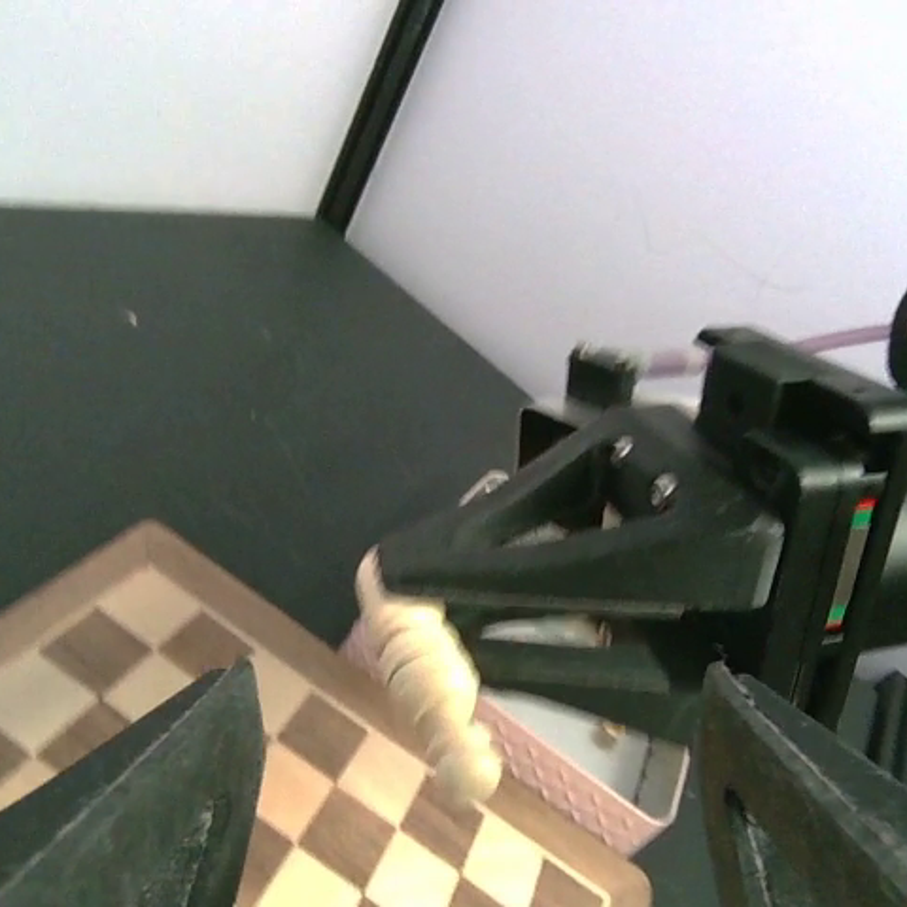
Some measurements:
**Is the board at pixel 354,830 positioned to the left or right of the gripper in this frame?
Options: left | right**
left

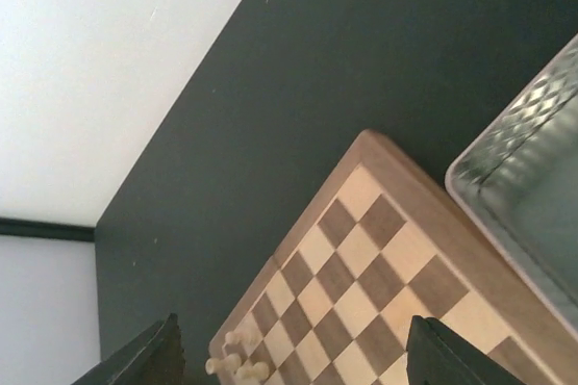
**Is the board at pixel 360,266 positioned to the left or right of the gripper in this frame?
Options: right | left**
right

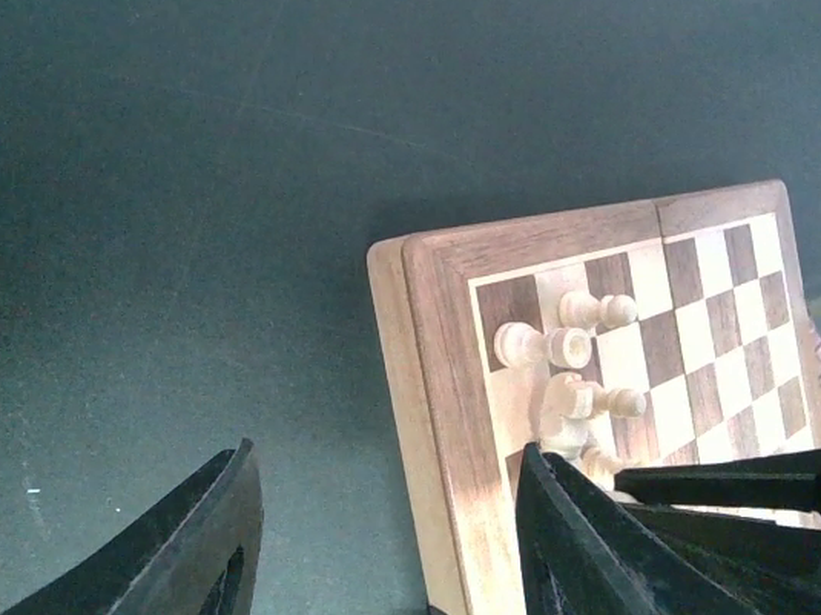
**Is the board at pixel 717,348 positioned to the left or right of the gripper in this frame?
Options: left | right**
right

